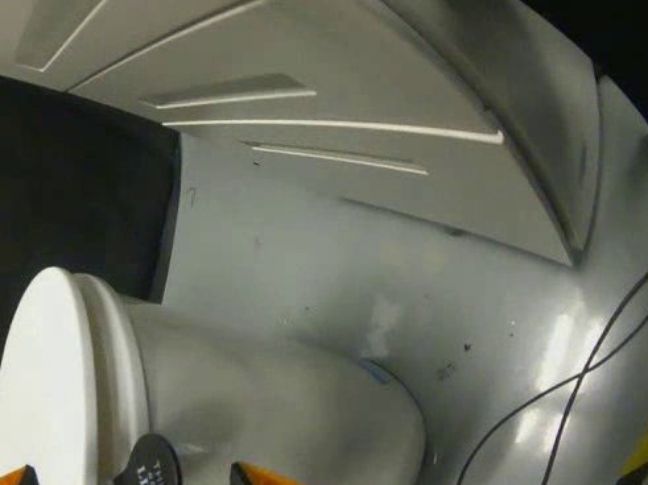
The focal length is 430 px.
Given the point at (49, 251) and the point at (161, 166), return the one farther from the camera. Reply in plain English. For the point at (49, 251) versus the point at (161, 166), the deeper object is the point at (161, 166).
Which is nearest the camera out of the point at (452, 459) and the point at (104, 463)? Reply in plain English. Comparing the point at (452, 459) with the point at (104, 463), the nearer to the camera is the point at (104, 463).
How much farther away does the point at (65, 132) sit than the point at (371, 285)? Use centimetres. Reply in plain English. The front-to-back separation from the point at (371, 285) back to the point at (65, 132) is 25.2 centimeters.
